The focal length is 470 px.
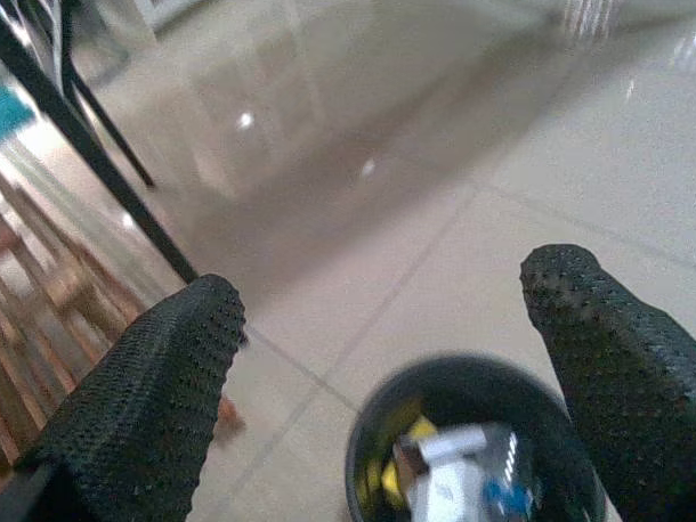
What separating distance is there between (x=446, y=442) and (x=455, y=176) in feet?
2.035

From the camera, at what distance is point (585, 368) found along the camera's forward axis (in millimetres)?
75

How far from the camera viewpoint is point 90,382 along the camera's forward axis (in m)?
0.068

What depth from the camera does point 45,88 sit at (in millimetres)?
451

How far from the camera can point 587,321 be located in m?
0.076

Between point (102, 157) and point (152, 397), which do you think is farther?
point (102, 157)

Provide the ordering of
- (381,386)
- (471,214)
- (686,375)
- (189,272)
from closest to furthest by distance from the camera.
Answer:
(686,375) → (381,386) → (189,272) → (471,214)

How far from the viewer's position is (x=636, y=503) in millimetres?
64

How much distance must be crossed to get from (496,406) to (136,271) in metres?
0.822

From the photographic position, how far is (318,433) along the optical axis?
75.7cm

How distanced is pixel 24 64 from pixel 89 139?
9.4 cm

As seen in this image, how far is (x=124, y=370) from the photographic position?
66 millimetres

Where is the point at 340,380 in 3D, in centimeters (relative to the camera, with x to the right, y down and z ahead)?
(-1.3, 20.7, 80.4)

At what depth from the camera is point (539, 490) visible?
0.522m

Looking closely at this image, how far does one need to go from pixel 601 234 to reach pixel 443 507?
605mm

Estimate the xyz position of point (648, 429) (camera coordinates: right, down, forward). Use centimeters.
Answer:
(4.0, 2.3, 6.2)

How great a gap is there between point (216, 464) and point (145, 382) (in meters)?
0.786

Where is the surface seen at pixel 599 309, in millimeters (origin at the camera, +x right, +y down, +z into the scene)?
(41, 8, 75)

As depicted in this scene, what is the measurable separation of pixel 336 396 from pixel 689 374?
763mm

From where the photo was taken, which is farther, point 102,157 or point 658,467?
point 102,157

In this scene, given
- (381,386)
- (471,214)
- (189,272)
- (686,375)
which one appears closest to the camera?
(686,375)

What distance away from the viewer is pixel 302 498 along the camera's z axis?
70.6 cm
